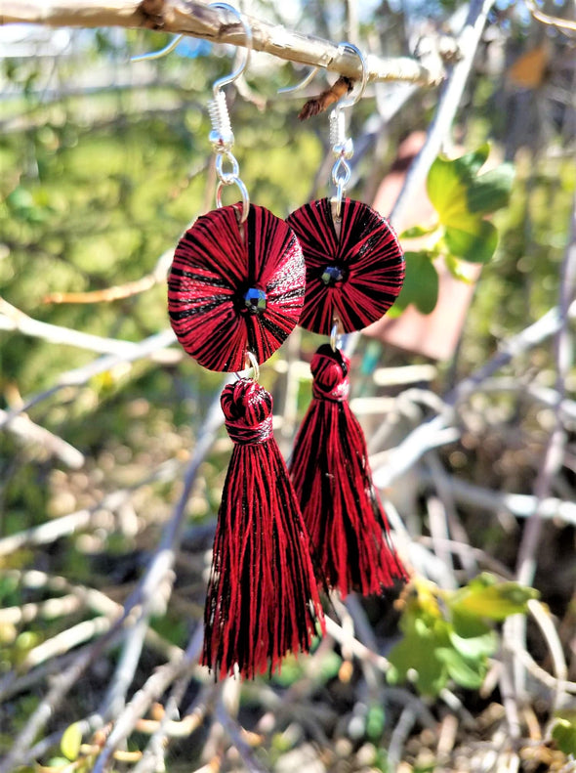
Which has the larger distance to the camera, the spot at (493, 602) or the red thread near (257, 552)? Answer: spot at (493, 602)
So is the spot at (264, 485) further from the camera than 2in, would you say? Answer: Yes.
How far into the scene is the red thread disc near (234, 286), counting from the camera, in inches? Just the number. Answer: 6
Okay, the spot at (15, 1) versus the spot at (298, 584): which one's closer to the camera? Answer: spot at (15, 1)
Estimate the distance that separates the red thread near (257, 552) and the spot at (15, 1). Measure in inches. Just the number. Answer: 3
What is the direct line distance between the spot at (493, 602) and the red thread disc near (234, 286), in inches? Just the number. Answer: 3
